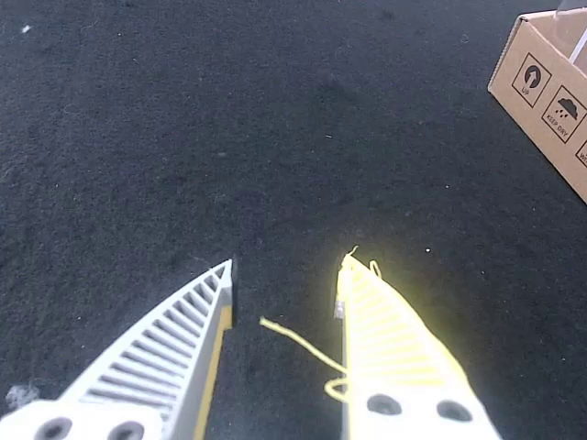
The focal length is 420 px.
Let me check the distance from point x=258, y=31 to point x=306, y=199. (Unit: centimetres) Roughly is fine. About 20 cm
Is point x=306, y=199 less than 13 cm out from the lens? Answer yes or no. No
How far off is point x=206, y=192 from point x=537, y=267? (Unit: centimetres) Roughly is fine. About 18 cm
